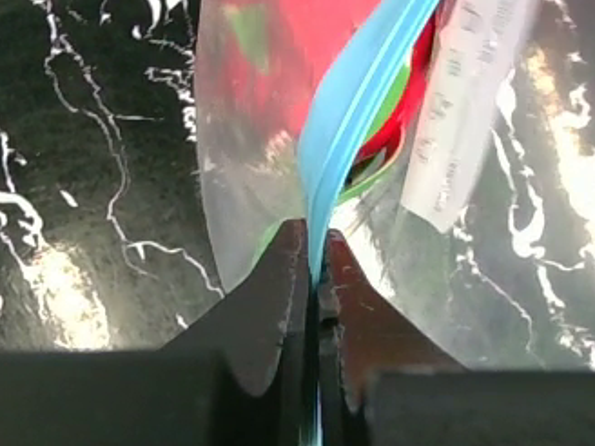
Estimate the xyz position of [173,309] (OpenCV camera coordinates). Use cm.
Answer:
(-6.0, 4.1, 35.5)

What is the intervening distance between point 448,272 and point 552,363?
0.078 meters

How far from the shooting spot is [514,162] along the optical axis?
0.354m

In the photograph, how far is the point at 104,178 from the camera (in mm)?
342

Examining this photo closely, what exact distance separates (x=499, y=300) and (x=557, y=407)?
0.350 m

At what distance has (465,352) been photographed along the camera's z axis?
374mm

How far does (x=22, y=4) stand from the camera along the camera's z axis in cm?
32.7

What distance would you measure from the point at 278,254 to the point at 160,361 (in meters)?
0.084

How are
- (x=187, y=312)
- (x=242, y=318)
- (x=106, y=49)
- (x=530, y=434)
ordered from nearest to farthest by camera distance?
(x=530, y=434), (x=242, y=318), (x=106, y=49), (x=187, y=312)

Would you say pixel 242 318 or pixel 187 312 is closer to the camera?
pixel 242 318

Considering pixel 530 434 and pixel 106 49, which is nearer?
pixel 530 434

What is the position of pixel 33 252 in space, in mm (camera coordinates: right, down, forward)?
(-125, 13, 343)

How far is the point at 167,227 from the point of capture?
349 mm

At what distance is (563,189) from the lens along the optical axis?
35.5cm

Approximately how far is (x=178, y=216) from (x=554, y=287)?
0.649ft

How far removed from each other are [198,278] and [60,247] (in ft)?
0.220

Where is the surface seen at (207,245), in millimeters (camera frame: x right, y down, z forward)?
(-44, 10, 352)

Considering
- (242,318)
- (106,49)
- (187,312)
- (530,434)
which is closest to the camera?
(530,434)

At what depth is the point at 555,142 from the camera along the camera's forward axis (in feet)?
1.157

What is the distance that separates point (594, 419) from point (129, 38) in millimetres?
330

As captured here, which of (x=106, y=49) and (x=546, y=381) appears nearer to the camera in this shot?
(x=546, y=381)

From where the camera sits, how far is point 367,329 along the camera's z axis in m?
0.096

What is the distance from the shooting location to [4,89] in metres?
0.332
